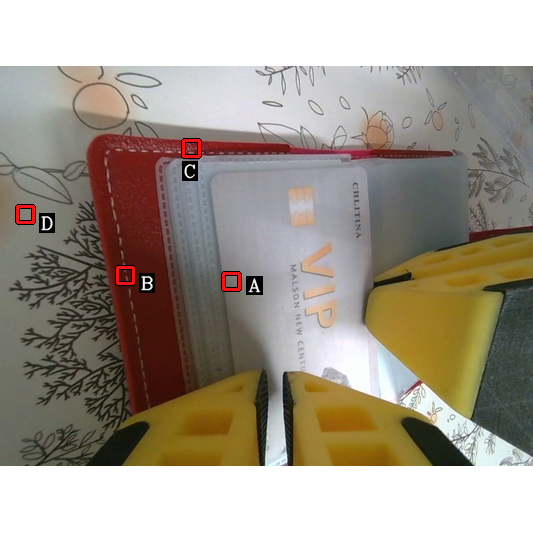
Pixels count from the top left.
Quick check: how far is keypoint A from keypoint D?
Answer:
~49 millimeters
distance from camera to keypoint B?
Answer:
~75 millimeters
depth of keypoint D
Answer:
~72 millimeters
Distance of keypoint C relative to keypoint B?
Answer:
~39 millimeters
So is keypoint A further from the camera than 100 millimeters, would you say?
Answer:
no
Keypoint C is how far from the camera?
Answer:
~88 millimeters
